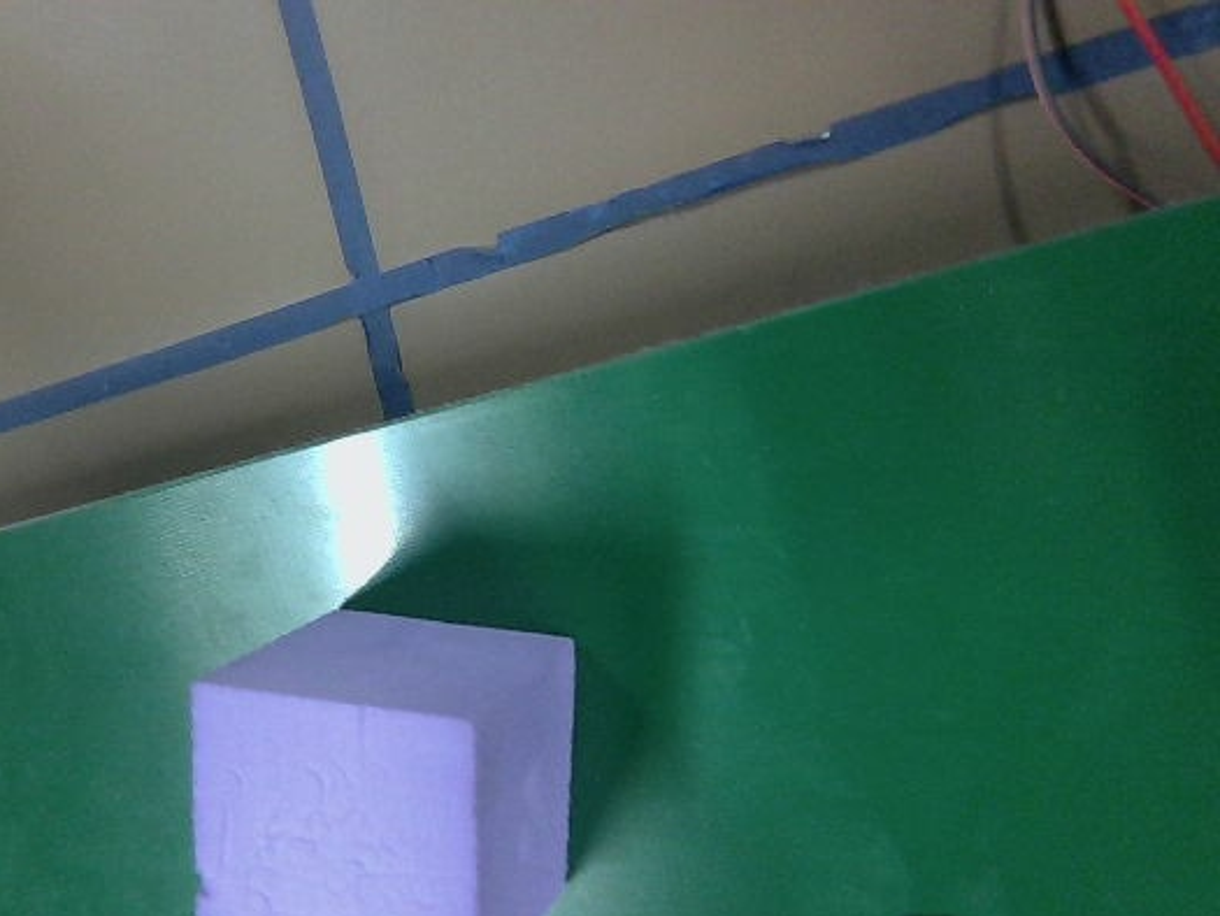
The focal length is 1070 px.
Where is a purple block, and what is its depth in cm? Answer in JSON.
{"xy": [379, 756], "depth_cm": 19.3}
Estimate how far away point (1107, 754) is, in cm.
20.6
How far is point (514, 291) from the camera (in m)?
0.30
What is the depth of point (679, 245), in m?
0.28
